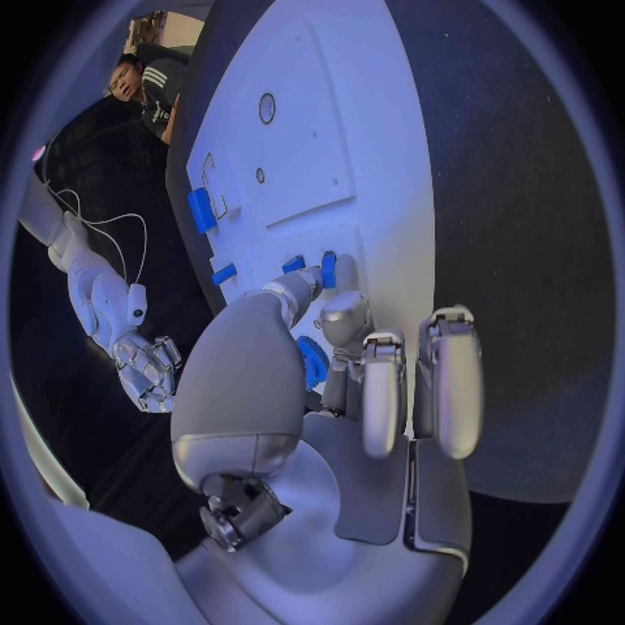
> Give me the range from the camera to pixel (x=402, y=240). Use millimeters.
111 millimeters.
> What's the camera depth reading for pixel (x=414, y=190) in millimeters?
91 millimeters.
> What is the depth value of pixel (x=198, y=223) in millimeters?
244 millimeters.
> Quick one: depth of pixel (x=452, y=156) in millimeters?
69 millimeters.
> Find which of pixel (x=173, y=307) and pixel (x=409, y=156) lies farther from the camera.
Pixel (x=173, y=307).
